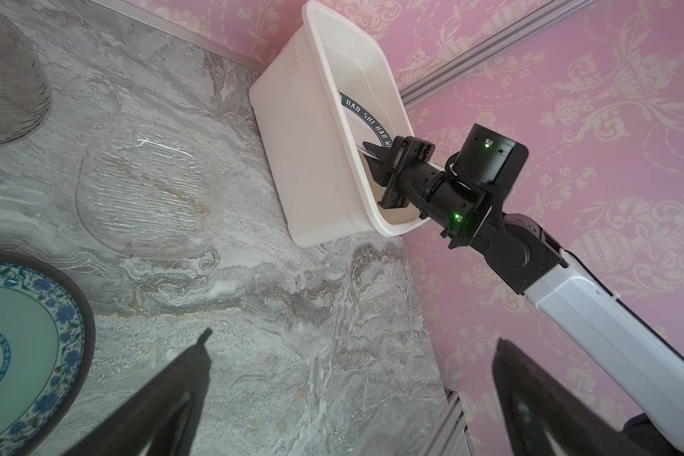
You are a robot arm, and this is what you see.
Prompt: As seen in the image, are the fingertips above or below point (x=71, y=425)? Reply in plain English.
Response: The fingertips appear above point (x=71, y=425) in the image.

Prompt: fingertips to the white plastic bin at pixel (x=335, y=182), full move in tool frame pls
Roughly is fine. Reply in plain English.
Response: It's 17 millimetres left, 81 millimetres down and 294 millimetres forward.

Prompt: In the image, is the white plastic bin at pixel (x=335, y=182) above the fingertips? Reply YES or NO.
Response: YES.

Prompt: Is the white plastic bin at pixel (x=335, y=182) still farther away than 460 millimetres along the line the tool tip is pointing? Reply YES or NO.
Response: NO.

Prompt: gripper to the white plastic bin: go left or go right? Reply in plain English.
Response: Looks like left.

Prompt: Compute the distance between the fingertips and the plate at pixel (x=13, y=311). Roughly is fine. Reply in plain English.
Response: 300 millimetres.

